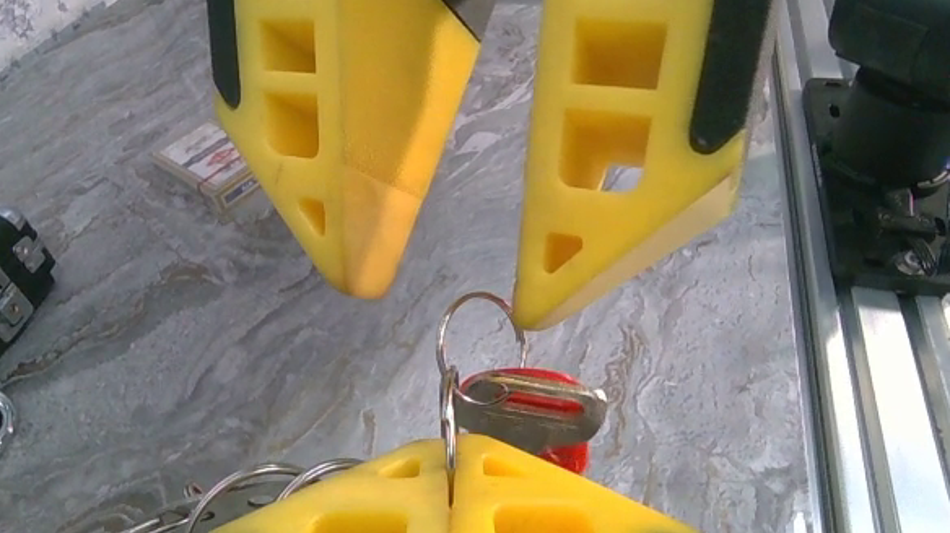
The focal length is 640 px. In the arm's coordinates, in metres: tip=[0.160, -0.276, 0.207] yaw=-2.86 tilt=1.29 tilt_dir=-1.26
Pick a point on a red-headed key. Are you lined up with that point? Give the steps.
Red-headed key: at (536, 413)
Where the gripper would land if it went straight down: below the picture
Offset right in the picture ≈ 0.014 m
Offset up in the picture ≈ 0.014 m
Picture right, in the arm's axes = (cos(yaw), sin(yaw)) = (cos(-2.86), sin(-2.86)) = (-0.961, -0.278)
Picture up, in the arm's axes = (-sin(yaw), cos(yaw)) = (0.278, -0.961)
Move = offset right × picture right + offset up × picture up = 0.014 × (-0.961, -0.278) + 0.014 × (0.278, -0.961) = (-0.010, -0.017) m
New position = tip + move = (0.160, -0.276) + (-0.010, -0.017) = (0.150, -0.293) m
Length of the move = √((-0.010)² + (-0.017)²) = 0.01972 m
Lined up (within 0.02 m)? 0.01972 < 0.02, so yes
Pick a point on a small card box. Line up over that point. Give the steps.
Small card box: at (210, 166)
Where the gripper would land if it went straight down: below the picture
Offset right in the picture ≈ -0.187 m
Offset up in the picture ≈ 0.323 m
Picture right, in the arm's axes = (cos(yaw), sin(yaw)) = (cos(-2.86), sin(-2.86)) = (-0.961, -0.278)
Picture up, in the arm's axes = (-sin(yaw), cos(yaw)) = (0.278, -0.961)
Move = offset right × picture right + offset up × picture up = -0.187 × (-0.961, -0.278) + 0.323 × (0.278, -0.961) = (0.270, -0.258) m
New position = tip + move = (0.160, -0.276) + (0.270, -0.258) = (0.430, -0.534) m
Length of the move = √(0.270² + (-0.258)²) = 0.373 m
Lined up to begin with (within 0.02 m)? 0.373 ≥ 0.02, so no
